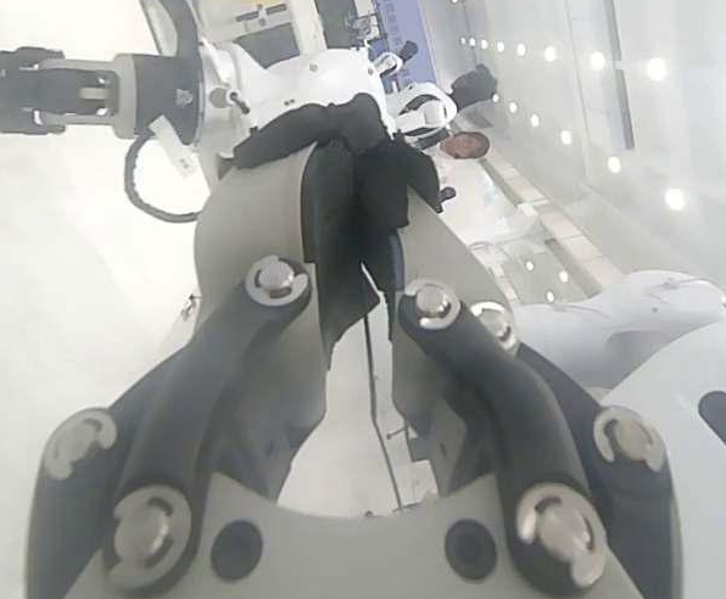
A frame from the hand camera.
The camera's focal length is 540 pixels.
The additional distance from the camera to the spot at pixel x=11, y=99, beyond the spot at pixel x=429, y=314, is 18.7 centimetres.
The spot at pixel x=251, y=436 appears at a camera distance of 8.9 centimetres.
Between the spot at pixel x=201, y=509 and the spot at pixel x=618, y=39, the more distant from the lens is the spot at pixel x=618, y=39.
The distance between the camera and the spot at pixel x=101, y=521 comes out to 7.6 centimetres.
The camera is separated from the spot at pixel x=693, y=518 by 36.4 centimetres.
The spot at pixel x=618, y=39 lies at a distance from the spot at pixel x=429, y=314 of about 685.5 centimetres.
